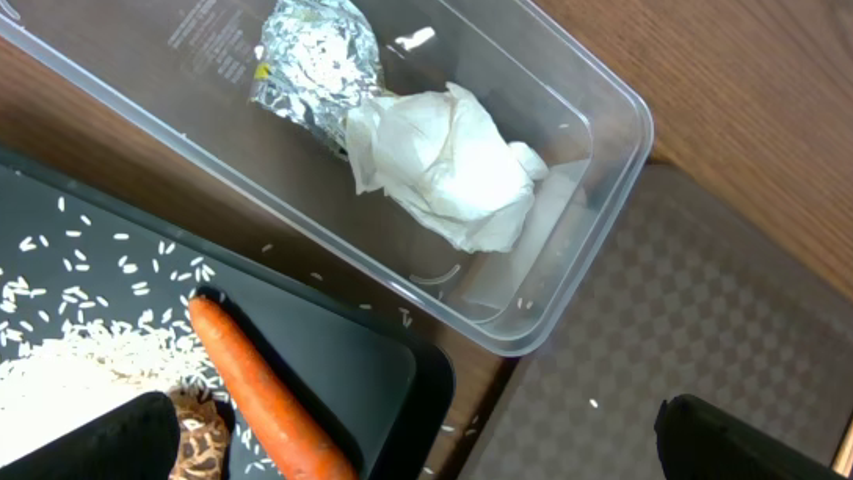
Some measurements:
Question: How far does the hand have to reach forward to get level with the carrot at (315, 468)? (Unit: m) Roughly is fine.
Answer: 0.11

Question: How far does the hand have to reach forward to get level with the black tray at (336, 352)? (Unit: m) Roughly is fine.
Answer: 0.16

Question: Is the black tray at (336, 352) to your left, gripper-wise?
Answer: Yes

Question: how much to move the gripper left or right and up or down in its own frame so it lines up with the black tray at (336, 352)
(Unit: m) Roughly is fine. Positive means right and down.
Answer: -0.05, 0.11

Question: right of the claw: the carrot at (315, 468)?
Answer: No

